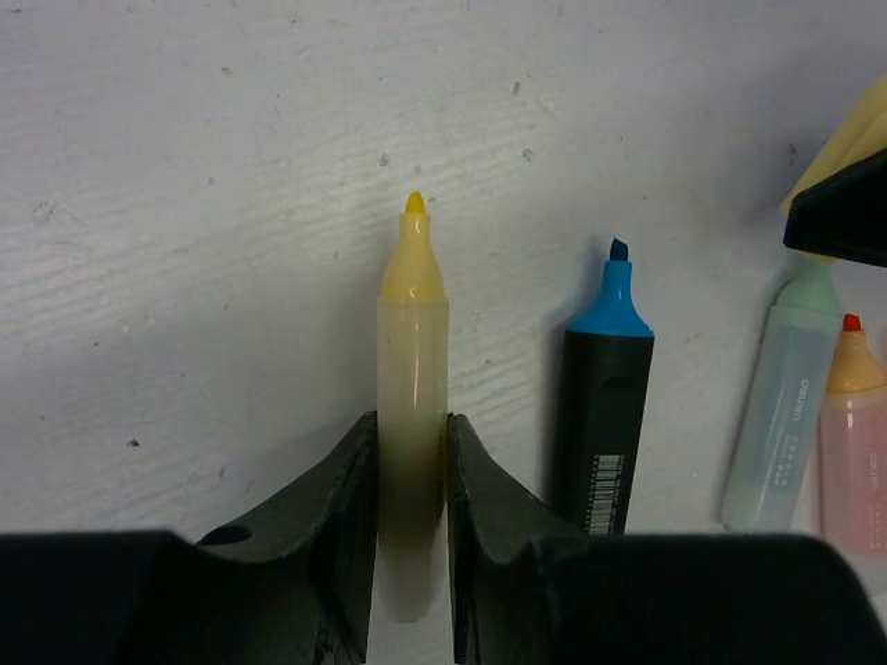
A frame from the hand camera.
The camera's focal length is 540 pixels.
<question>A bar sliding in from the left side of the image would reach which one last, the black-bodied pen at pixel (607, 342) or the pastel yellow pen at pixel (413, 308)?</question>
<answer>the black-bodied pen</answer>
<question>If a cursor that belongs on the pastel yellow pen at pixel (413, 308) sat on the black-bodied pen at pixel (607, 342) instead, which way would it be off, right or left?</question>
<answer>right</answer>
